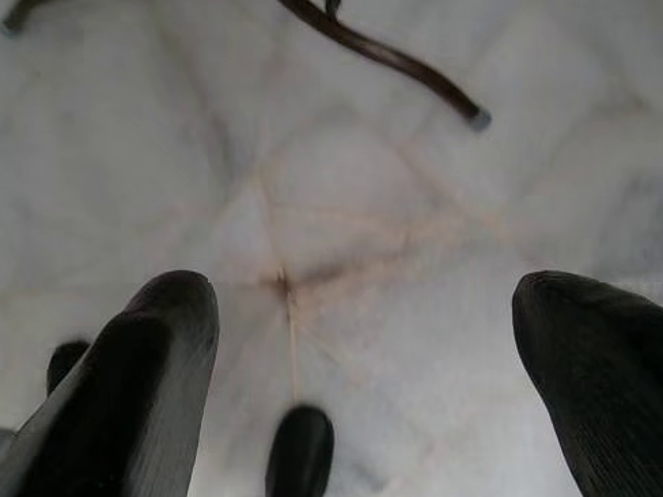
Query: Checking: how far is pixel (559, 251) from my camera right now, in centimeters? Reply in plain English.
Result: Roughly 67.6cm from the viewpoint.
Query: Estimate the camera's range to pixel (325, 88). Answer in centimeters. Reply in plain English.
Result: 71.3cm.
Query: At what distance from the camera does pixel (42, 114) appear, in centimeters? Reply in plain English.
Result: About 75.7cm from the camera.
Query: Guess how far pixel (404, 321) is from the lens. Answer in centimeters. Reply in plain English.
Result: 66.4cm, roughly.
Query: How far does the camera sit from pixel (314, 174), in centimeters? Reply in plain English.
Result: Somewhere near 69.3cm.
